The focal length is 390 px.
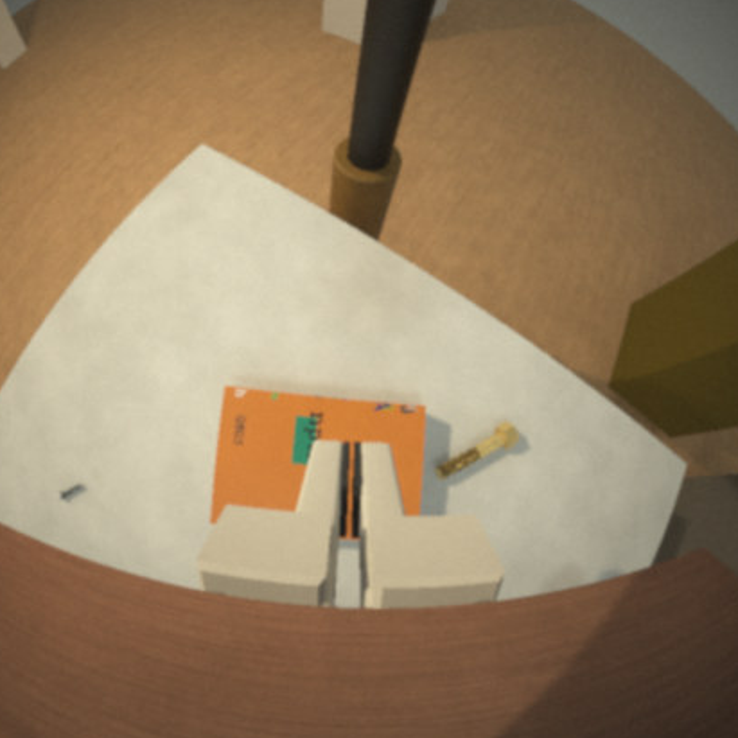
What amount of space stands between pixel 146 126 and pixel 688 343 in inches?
80.32

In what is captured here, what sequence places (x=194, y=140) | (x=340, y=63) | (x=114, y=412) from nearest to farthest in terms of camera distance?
(x=114, y=412)
(x=194, y=140)
(x=340, y=63)

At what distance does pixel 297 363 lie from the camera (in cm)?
39.6

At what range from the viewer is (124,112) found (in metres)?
1.16

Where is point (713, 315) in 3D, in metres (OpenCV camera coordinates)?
(0.949, -0.119, 0.766)

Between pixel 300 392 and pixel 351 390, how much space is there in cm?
5.1

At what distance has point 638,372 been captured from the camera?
1.03 m

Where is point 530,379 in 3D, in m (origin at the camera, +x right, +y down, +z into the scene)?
(0.188, 0.015, 0.428)

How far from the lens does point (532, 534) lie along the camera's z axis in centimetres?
39.0

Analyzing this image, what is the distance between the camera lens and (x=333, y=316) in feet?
1.35

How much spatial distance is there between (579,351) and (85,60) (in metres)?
2.77

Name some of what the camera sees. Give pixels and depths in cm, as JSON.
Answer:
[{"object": "book", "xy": [286, 435], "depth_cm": 34.6}, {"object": "bolt", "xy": [480, 449], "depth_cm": 38.3}]

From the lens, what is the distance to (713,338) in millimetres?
738

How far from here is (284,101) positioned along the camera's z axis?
1.26 m

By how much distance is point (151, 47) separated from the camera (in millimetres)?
1272

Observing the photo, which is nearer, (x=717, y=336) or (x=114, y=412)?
(x=114, y=412)

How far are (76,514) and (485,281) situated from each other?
1.20m
